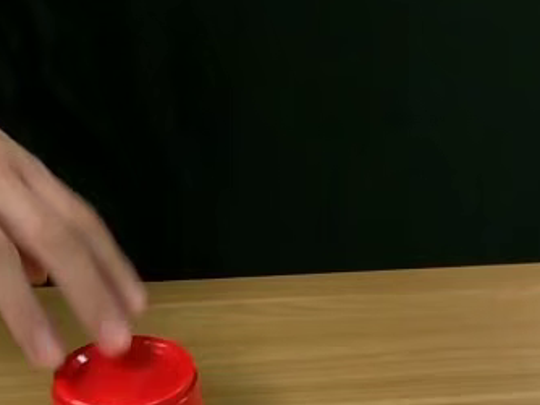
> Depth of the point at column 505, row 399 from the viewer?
0.447m
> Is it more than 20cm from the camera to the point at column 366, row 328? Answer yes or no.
yes
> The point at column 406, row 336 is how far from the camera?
0.534m
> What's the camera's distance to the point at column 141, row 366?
0.266m
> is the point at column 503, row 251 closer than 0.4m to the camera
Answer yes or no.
no
